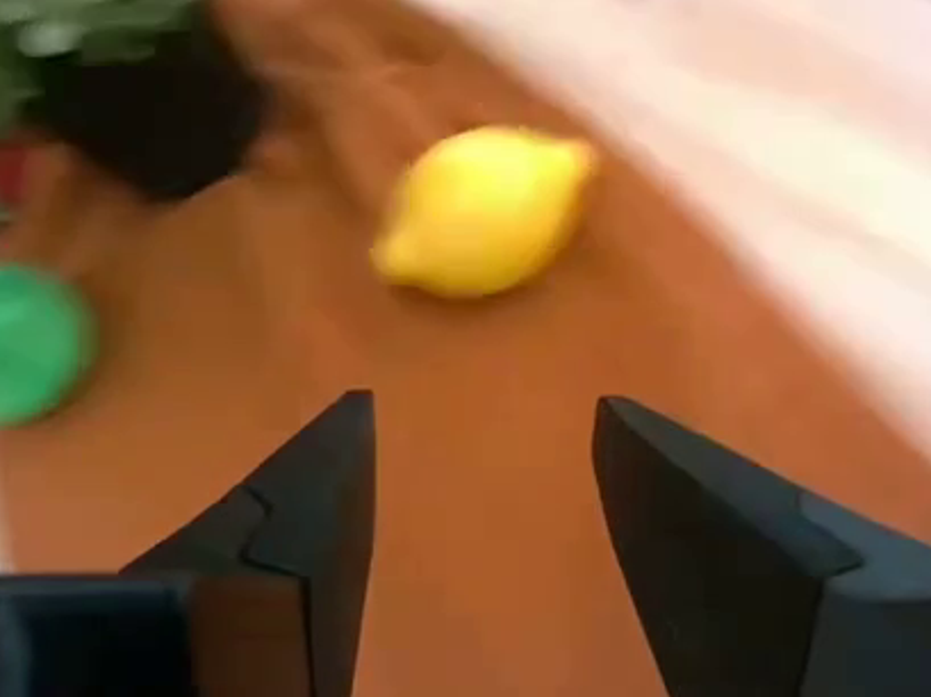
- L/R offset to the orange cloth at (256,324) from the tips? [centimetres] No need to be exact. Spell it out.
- Left: six centimetres
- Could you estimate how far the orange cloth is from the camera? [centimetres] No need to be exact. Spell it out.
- Twenty-three centimetres
